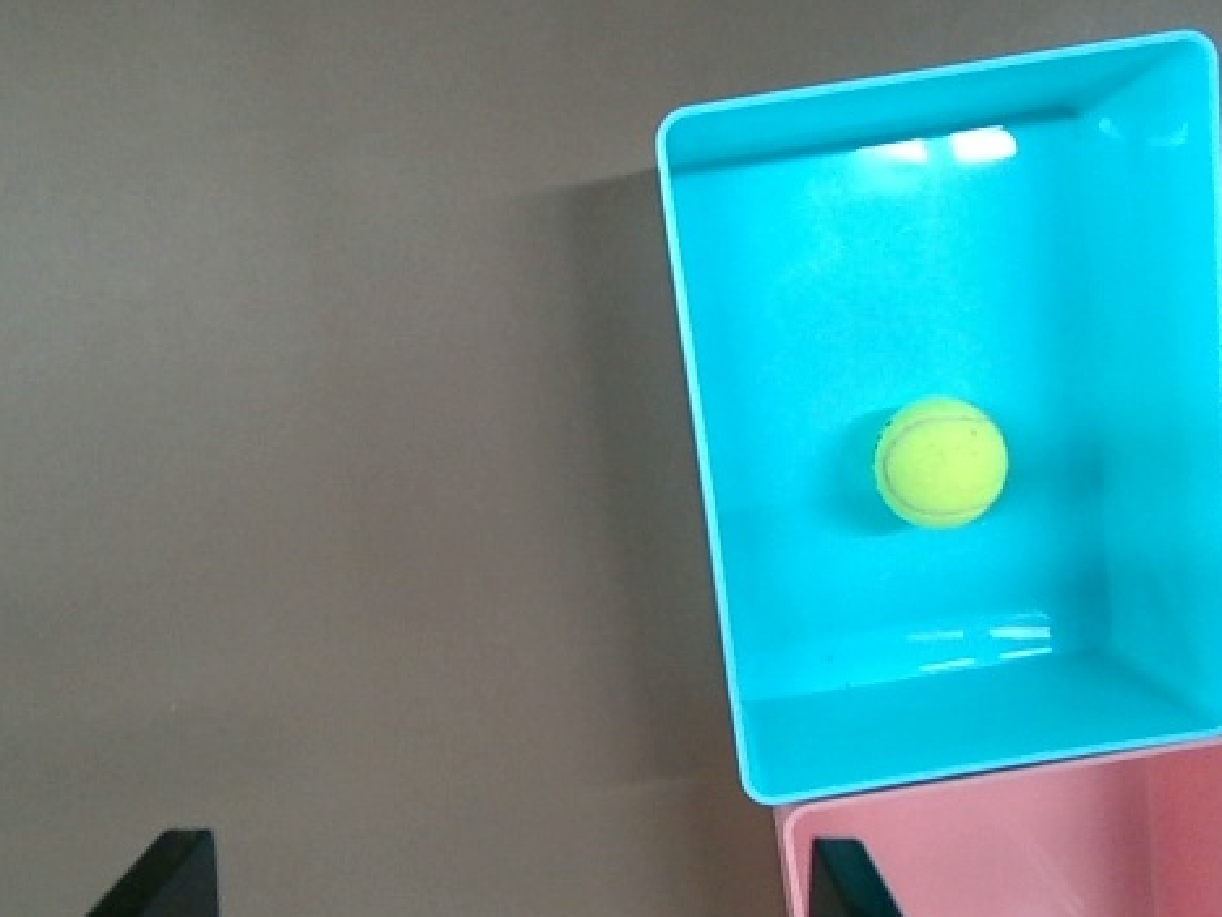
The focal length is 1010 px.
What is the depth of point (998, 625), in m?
0.567
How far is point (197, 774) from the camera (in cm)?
57.0
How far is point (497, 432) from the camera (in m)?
0.545
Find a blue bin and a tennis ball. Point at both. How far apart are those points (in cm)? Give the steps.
Blue bin: pixel (990, 233), depth ≈ 53.2 cm
Tennis ball: pixel (938, 461), depth ≈ 48.9 cm
Gap in the image plane ≈ 12.9 cm
Depth gap = 53.2 − 48.9 = 4.3 cm
Total distance = √(gap in the image plane² + depth gap²) = √(12.9² + 4.3²) = 13.6 cm
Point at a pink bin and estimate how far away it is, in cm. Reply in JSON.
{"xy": [1118, 879], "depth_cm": 59.0}
